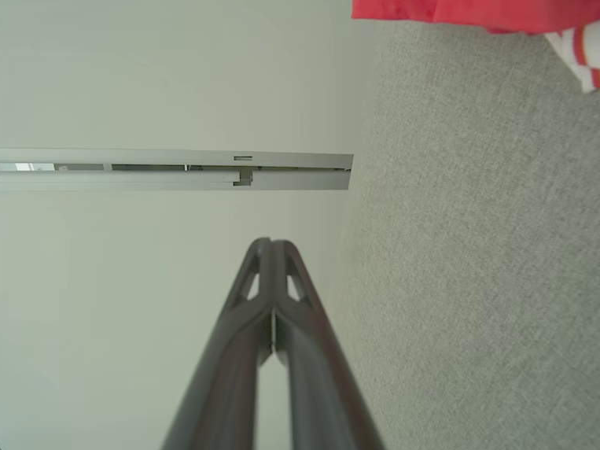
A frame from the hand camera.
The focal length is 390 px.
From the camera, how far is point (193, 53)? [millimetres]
634 millimetres
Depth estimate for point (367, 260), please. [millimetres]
364 millimetres
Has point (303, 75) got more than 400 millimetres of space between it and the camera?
yes
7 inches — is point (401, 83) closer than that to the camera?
no
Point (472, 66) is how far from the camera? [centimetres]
20.9 centimetres
